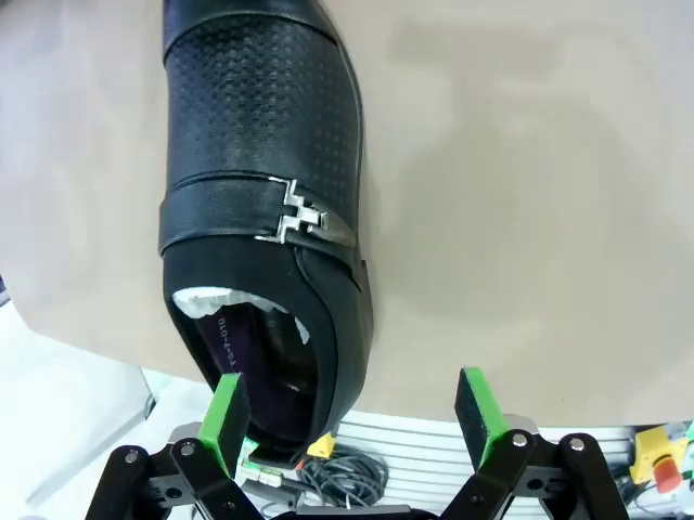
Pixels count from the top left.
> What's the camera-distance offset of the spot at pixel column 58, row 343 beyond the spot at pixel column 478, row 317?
103 centimetres
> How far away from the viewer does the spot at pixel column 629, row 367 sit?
22 centimetres
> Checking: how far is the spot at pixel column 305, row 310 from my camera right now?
15 centimetres
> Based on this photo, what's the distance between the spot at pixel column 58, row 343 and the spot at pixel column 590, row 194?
171 centimetres
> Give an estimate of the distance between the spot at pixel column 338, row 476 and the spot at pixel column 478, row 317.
42 centimetres
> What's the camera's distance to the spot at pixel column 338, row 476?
53 centimetres
